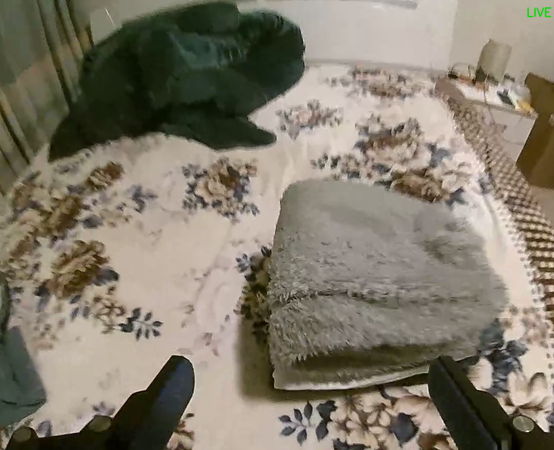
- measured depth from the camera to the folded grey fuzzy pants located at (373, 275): 30.3 cm
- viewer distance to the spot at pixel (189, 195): 70.0 cm
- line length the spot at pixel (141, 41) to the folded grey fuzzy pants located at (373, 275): 99.9 cm
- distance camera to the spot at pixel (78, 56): 123.1 cm
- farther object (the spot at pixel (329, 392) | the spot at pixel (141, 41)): The spot at pixel (141, 41)
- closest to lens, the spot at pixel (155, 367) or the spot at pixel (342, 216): The spot at pixel (342, 216)
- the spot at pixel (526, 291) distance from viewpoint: 44.9 cm
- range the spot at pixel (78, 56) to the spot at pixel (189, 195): 130.4 cm
